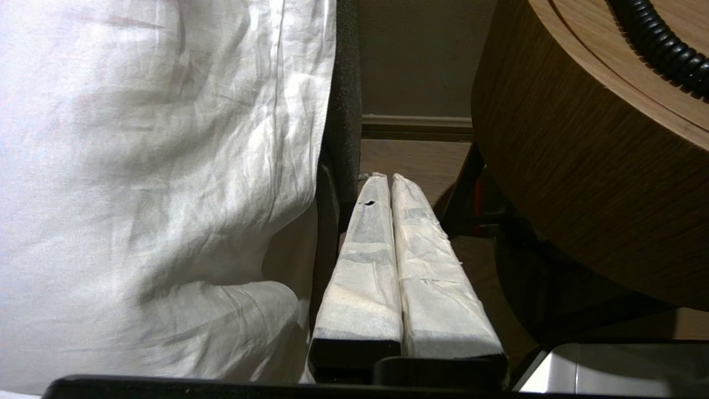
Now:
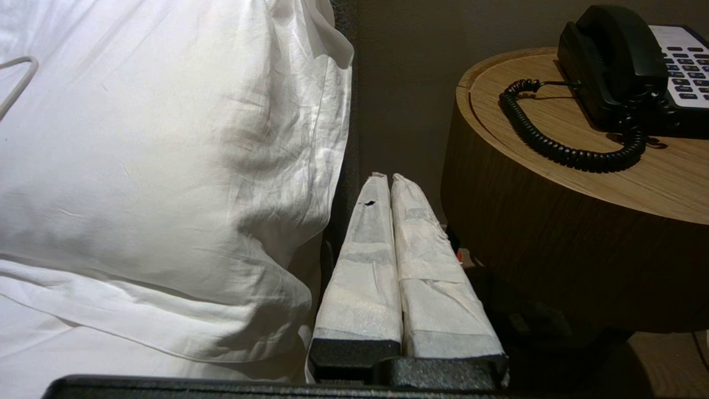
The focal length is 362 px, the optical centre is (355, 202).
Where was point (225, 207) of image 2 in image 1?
[106, 268]
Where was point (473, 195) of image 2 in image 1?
[529, 132]
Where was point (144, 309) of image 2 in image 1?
out of view
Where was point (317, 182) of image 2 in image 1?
[290, 138]
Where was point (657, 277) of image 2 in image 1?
out of view
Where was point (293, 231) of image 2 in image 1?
[257, 235]
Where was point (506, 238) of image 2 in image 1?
[573, 200]
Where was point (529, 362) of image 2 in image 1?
[546, 269]
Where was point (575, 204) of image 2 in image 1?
out of view
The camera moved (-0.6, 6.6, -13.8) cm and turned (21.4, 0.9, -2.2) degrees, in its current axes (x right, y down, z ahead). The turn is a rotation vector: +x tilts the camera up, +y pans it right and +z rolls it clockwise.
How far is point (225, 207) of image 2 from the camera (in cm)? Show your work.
In image 1: (106, 268)
Lens distortion: small
With the camera's turn undone = (106, 268) rotated by (-21.4, -0.9, 2.2) degrees = (53, 415)
Shift in y = 415 - 207 = 208 px
Pixels from centre = 415 - 202 = 213 px
Depth = (focal length · move down - pixels from centre · move ahead) / shift = (362 · 6.6 - 213 · (-13.8)) / 208 = (2389.2 - (-2939.4)) / 208 = 5328.6 / 208 = 25.6 cm
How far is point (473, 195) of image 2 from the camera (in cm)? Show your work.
In image 1: (529, 132)
Lens distortion: small
With the camera's turn undone = (529, 132) rotated by (-21.4, -0.9, 2.2) degrees = (522, 275)
Shift in y = 275 - 195 = 80 px
Pixels from centre = 275 - 202 = 73 px
Depth = (focal length · move down - pixels from centre · move ahead) / shift = (362 · 6.6 - 73 · (-13.8)) / 80 = (2389.2 - (-1007.4)) / 80 = 3396.6 / 80 = 42.5 cm
